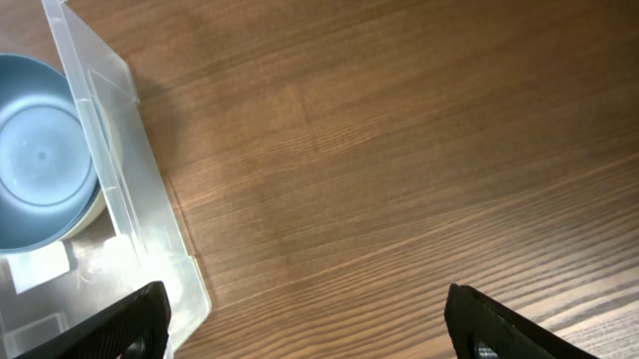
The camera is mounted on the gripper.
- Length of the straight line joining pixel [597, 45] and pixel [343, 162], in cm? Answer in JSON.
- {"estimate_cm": 32.3}
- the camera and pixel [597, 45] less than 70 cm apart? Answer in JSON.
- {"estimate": true}
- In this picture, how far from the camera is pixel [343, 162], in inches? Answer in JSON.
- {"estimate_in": 14.8}
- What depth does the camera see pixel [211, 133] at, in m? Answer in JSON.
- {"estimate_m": 0.393}
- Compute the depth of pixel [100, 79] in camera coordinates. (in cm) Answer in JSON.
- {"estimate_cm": 32.0}
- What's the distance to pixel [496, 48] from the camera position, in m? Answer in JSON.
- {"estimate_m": 0.385}
